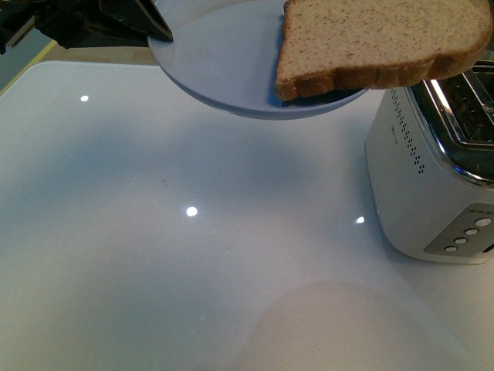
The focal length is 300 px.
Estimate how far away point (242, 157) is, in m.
0.565
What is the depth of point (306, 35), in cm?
23.4
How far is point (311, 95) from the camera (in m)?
0.218
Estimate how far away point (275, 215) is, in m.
0.488
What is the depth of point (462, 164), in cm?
29.1
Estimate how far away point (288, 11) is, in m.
0.260
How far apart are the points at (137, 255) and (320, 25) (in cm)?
37.2
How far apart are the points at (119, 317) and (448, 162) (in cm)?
42.1
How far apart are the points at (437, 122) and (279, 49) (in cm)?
20.4
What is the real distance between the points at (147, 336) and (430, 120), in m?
0.416
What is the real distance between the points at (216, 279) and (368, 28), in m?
0.349
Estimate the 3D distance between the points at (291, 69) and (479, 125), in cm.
27.3
